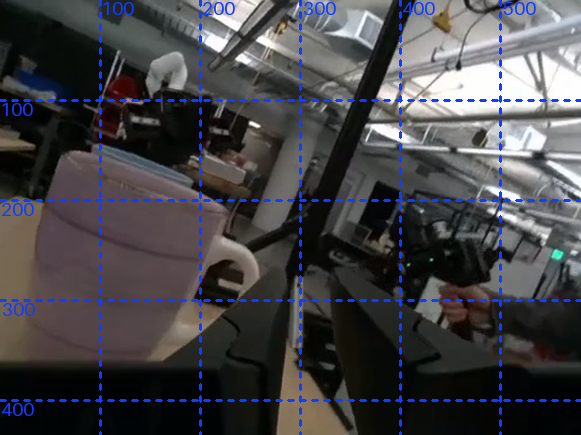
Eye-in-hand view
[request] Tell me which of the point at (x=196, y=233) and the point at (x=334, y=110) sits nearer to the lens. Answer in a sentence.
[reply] Between the point at (x=196, y=233) and the point at (x=334, y=110), the one that comes first in depth is the point at (x=196, y=233).
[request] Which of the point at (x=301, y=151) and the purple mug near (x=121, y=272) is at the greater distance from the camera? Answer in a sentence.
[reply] Between the point at (x=301, y=151) and the purple mug near (x=121, y=272), the greater distance from the camera belongs to the point at (x=301, y=151).
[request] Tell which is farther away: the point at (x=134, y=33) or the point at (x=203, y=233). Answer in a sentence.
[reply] Of the point at (x=134, y=33) and the point at (x=203, y=233), the one farther from the camera is the point at (x=134, y=33).
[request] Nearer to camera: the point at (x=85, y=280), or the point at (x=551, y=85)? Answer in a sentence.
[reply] In this photo, of the point at (x=85, y=280) and the point at (x=551, y=85), the one closer to the camera is the point at (x=85, y=280).
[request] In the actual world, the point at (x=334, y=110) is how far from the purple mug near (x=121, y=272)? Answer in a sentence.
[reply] The distance separating the point at (x=334, y=110) and the purple mug near (x=121, y=272) is roughly 4.72 m.
